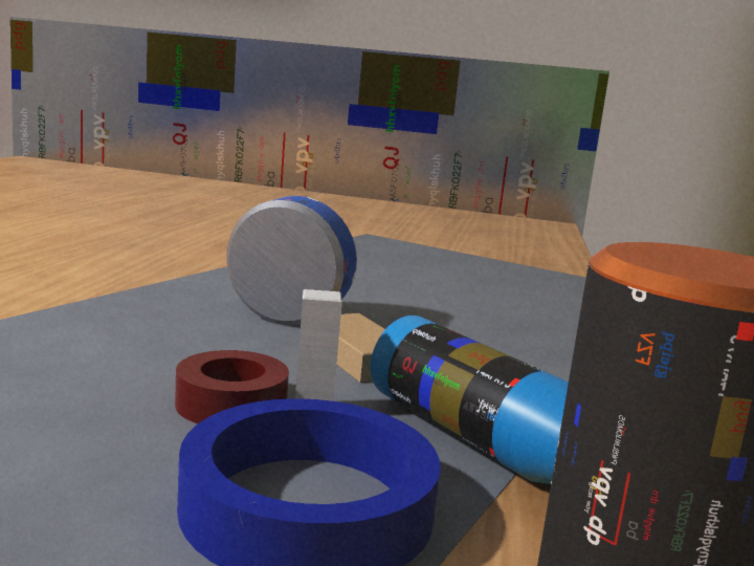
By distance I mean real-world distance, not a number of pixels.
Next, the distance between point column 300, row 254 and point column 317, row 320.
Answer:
13.7 cm
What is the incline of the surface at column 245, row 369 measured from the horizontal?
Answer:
90 degrees
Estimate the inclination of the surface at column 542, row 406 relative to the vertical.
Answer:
46 degrees
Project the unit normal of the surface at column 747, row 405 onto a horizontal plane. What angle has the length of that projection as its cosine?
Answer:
0 degrees
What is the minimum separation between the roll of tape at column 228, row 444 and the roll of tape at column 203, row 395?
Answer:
2.4 cm
